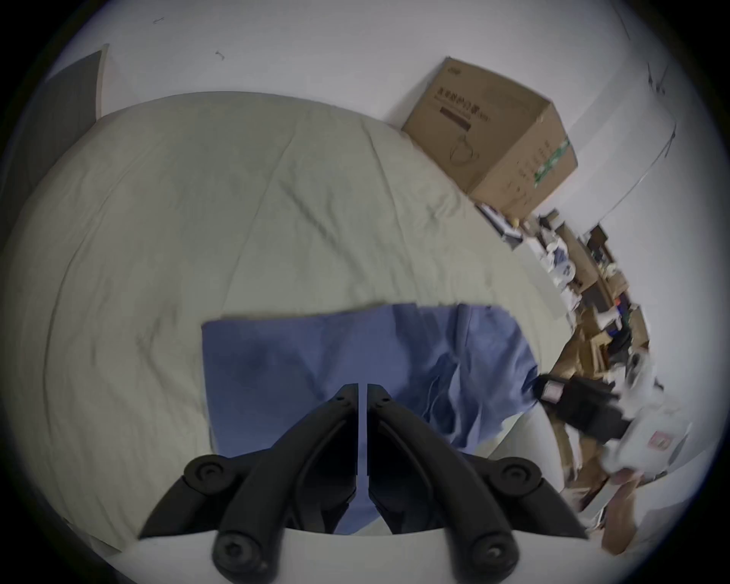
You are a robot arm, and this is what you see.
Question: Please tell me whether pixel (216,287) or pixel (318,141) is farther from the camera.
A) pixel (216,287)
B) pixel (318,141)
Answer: B)

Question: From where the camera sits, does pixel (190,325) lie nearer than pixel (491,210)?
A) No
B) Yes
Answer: B)

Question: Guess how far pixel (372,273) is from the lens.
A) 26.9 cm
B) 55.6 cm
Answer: A)

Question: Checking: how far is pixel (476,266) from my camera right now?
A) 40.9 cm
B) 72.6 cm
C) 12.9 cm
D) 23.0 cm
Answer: A)

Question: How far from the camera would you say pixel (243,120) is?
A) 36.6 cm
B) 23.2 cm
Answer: A)

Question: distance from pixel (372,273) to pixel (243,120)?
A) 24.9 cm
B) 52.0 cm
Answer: B)

